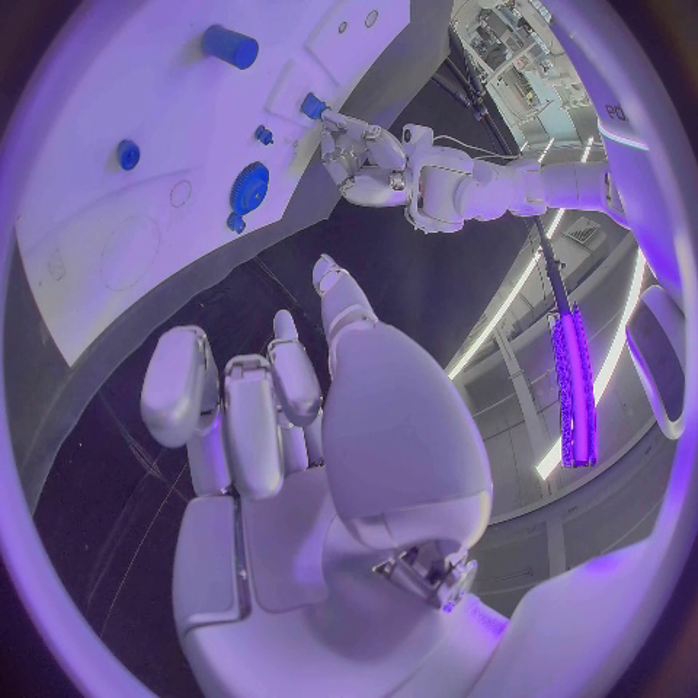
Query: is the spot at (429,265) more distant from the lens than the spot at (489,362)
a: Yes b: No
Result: b
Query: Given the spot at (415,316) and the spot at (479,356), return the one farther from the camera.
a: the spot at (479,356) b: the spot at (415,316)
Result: a
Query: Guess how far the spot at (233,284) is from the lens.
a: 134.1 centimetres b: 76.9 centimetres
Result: b
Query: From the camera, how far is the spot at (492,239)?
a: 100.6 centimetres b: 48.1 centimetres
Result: a
